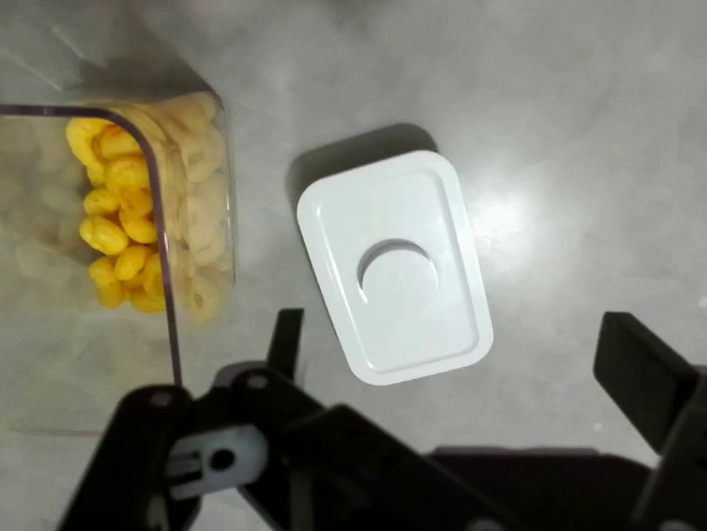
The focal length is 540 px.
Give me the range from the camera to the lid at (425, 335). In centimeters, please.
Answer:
I'd say 41.8 cm.
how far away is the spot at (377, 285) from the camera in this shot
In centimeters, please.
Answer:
Roughly 40.0 cm from the viewpoint.
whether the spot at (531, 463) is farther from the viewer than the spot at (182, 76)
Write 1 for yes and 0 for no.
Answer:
0
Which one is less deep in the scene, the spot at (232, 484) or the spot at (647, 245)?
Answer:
It's the spot at (232, 484).
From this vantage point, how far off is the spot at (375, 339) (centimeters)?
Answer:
It's roughly 42.0 cm from the lens.
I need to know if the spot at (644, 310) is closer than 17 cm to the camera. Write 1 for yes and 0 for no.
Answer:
0
